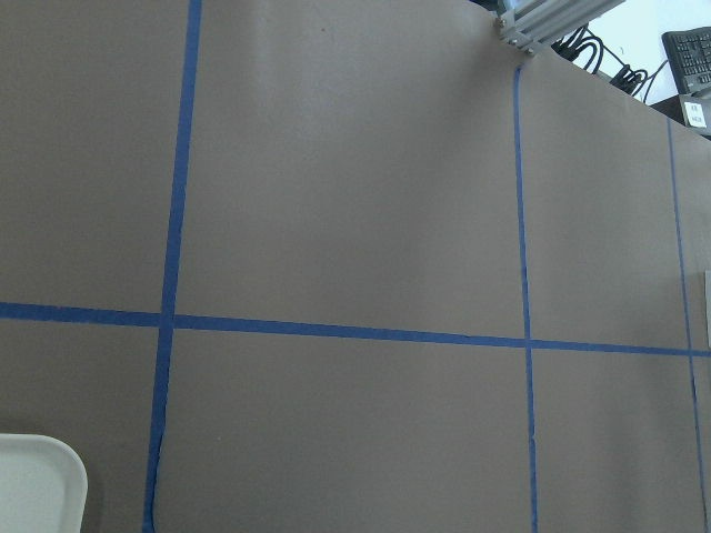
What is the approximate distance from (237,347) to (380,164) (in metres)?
0.226

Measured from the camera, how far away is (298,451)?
413 mm

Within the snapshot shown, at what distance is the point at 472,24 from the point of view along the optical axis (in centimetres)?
61.5

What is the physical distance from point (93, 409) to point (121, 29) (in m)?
0.274

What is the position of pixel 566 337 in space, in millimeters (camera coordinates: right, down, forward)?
(256, 82, 630)

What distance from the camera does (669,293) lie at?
2.602 ft

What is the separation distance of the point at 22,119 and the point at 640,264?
76.7cm

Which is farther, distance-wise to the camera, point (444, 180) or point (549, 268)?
point (549, 268)

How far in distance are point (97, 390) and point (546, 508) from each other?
478mm

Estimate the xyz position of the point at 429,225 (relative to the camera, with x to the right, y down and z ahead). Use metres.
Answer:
(0.075, -0.045, 0.529)

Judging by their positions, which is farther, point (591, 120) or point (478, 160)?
point (591, 120)

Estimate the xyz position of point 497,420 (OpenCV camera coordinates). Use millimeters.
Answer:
(148, 159, 543)

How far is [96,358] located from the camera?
0.342 metres

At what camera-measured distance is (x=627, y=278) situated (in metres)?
0.729

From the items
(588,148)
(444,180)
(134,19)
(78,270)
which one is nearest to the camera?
(78,270)

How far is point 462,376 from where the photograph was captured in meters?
0.525

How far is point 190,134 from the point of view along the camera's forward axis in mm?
401

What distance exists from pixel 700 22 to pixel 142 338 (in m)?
1.544

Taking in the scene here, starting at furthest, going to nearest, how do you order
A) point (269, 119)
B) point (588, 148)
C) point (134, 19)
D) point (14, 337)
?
point (588, 148), point (269, 119), point (134, 19), point (14, 337)

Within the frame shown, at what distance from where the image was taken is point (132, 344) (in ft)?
1.168

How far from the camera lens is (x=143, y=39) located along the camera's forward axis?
39.1 cm

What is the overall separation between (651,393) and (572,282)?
0.222 m

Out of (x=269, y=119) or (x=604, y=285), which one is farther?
(x=604, y=285)
